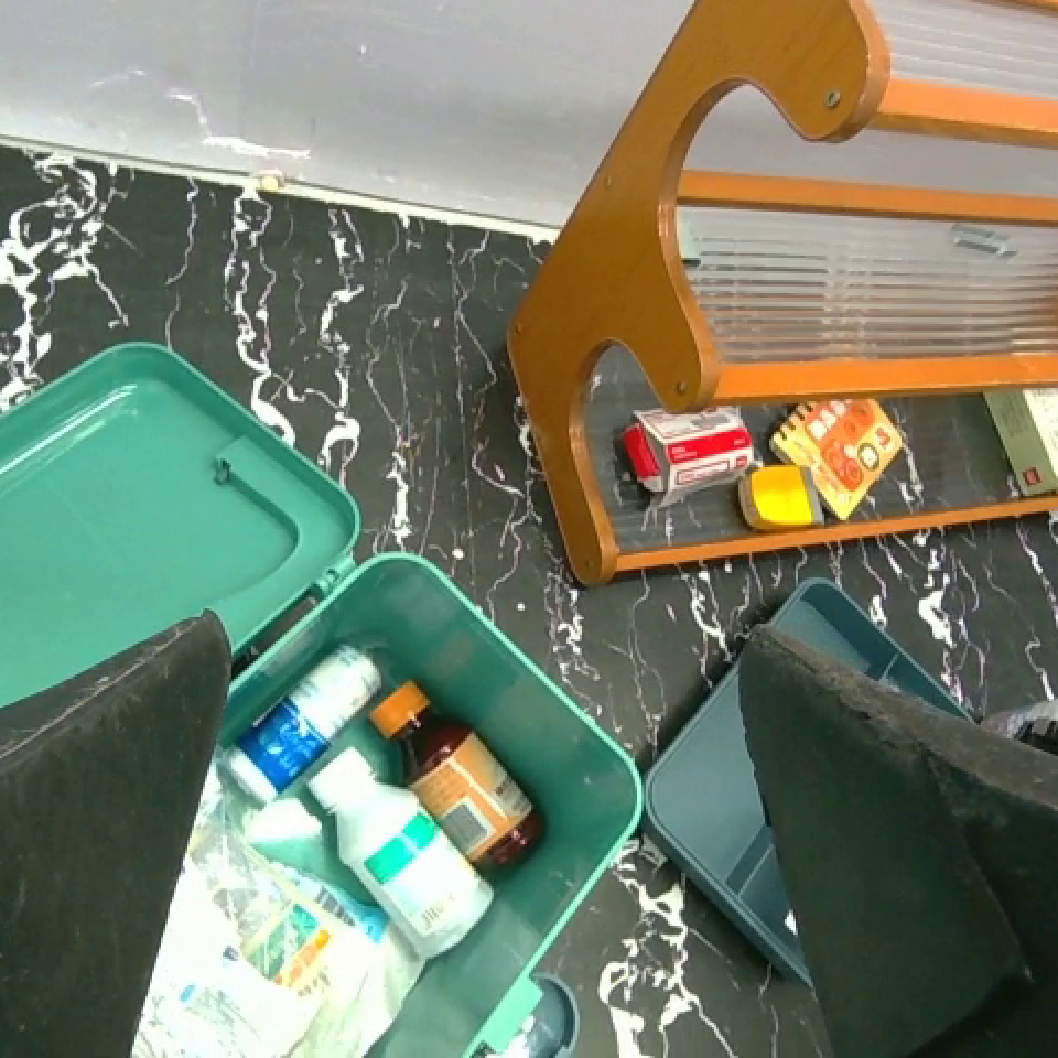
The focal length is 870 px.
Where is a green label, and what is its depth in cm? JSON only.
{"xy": [384, 865], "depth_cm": 39.2}
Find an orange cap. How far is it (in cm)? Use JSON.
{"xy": [404, 704], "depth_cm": 43.0}
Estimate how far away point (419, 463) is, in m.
0.531
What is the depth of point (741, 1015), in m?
0.463
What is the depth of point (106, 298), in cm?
50.4
